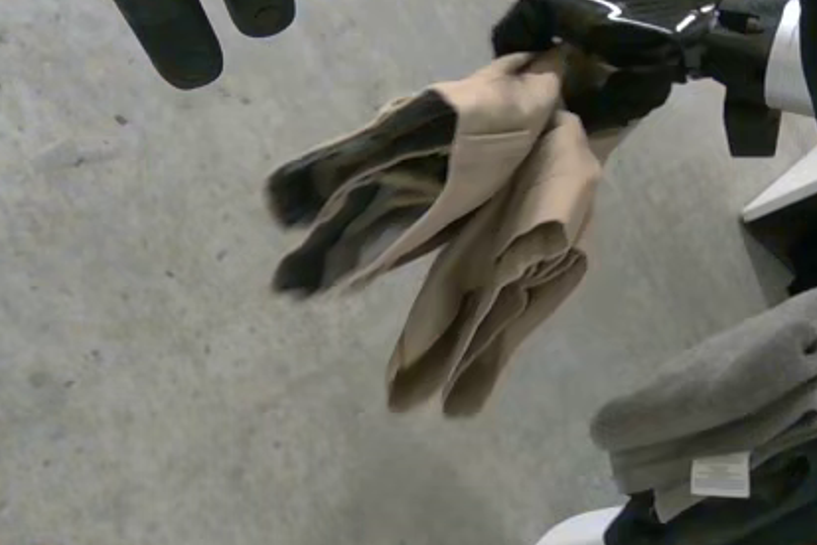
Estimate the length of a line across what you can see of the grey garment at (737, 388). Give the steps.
Actual span ≈ 10.3 cm
Endpoints: (713, 338), (769, 454)
Apparent span = √((769 - 713)² + (454 - 338)²) = 129 px
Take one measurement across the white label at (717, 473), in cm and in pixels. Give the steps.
Actual span ≈ 4.3 cm
Endpoints: (691, 473), (748, 473)
Apparent span = 748 - 691 = 57 px
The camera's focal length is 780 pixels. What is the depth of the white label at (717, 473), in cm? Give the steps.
Distance = focal length × actual span / apparent span = 780 × 4.3 / 57 = 58.8 cm
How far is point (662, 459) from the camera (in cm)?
61.8
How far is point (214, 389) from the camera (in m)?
0.686
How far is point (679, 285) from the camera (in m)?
1.407
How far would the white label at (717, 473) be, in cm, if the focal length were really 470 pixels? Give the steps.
Distance = focal length × actual span / apparent span = 470 × 4.3 / 57 = 35.5 cm
